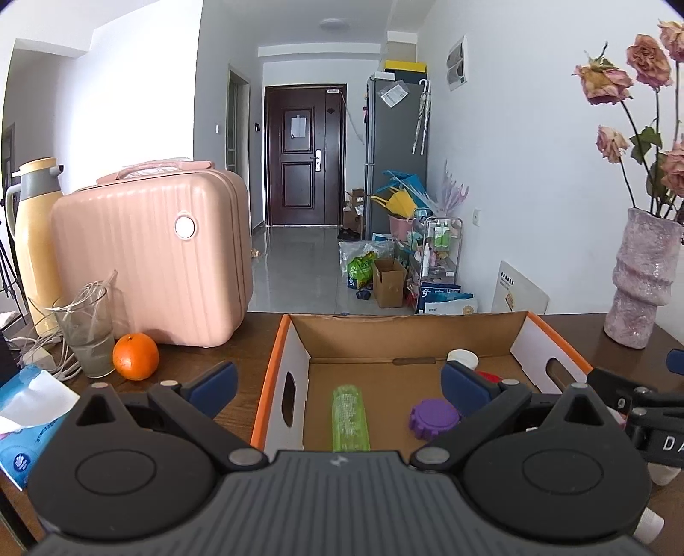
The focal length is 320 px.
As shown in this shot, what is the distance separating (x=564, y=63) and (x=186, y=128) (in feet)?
8.40

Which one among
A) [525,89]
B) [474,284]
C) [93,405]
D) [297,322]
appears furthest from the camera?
[474,284]

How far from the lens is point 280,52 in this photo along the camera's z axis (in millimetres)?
3478

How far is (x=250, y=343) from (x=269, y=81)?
462.9cm

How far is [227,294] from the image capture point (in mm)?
382

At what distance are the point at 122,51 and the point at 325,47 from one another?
2660 mm

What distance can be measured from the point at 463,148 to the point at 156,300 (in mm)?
1999

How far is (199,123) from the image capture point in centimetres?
228.1

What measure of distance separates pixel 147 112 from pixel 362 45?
2.94 m

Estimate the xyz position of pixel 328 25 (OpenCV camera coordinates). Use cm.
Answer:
(-14.3, -305.2, 284.8)

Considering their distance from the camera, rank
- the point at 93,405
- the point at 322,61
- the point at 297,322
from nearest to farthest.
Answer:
the point at 93,405 → the point at 297,322 → the point at 322,61

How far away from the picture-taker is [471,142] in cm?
169.1

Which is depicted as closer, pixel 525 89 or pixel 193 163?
pixel 193 163

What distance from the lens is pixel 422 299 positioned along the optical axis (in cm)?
188.8

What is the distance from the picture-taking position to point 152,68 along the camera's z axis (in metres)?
1.92

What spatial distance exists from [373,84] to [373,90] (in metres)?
0.06

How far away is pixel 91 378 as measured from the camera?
12.69 inches

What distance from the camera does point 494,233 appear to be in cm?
146.8

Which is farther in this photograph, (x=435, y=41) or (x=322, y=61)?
(x=322, y=61)

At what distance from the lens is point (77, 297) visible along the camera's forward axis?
333 mm

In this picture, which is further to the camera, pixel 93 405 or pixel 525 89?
pixel 525 89

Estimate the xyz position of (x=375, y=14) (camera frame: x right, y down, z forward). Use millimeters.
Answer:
(366, -2874, 2477)

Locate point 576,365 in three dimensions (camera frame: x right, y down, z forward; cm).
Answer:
(26.2, 8.9, 27.7)
